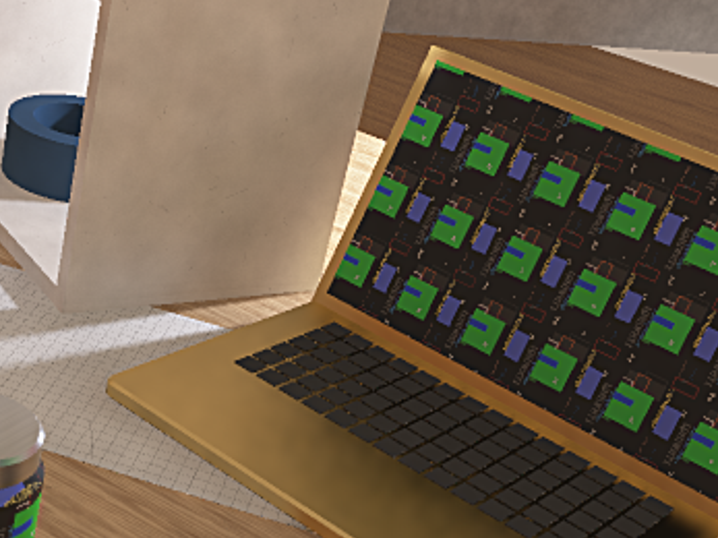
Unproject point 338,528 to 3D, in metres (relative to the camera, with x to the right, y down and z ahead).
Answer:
(-0.011, 0.143, 0.794)

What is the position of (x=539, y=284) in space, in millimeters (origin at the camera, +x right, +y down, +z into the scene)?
(117, 11, 974)

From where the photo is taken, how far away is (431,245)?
1.01 meters

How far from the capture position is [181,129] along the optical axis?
0.95 m

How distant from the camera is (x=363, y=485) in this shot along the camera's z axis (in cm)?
84.0

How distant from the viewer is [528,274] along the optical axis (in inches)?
38.52

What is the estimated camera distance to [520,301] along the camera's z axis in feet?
3.21

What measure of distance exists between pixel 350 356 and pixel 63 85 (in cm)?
43.1

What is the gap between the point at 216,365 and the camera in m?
0.93

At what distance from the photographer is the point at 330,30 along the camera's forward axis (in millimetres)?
987

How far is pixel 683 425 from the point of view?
0.92 meters

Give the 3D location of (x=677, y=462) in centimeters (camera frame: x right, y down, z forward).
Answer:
(19.4, 12.0, 91.8)

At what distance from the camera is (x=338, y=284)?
1.04 metres
